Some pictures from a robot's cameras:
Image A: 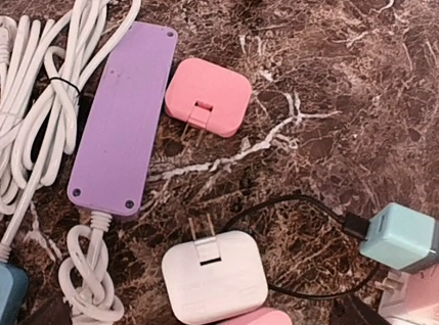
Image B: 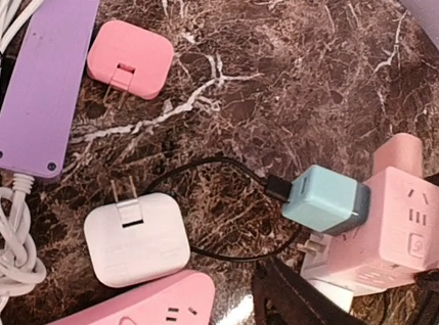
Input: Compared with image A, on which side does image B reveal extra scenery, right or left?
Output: Right.
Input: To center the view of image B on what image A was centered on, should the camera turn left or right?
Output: Left.
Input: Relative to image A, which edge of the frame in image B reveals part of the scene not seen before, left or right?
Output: Right.
